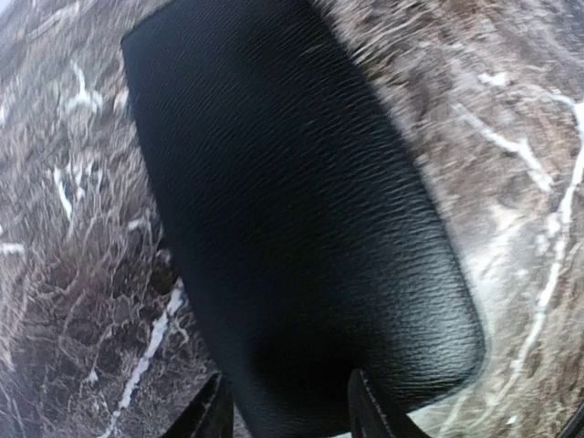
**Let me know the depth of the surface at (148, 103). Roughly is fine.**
Its depth is about 0.16 m.

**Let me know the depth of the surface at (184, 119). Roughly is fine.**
Its depth is about 0.15 m.

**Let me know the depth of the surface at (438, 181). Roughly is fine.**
Its depth is about 0.13 m.

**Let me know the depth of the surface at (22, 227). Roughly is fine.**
Its depth is about 0.17 m.

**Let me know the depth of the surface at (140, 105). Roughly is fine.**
Its depth is about 0.16 m.

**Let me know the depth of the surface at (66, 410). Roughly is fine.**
Its depth is about 0.14 m.

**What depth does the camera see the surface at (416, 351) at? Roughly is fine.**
Depth: 0.11 m.

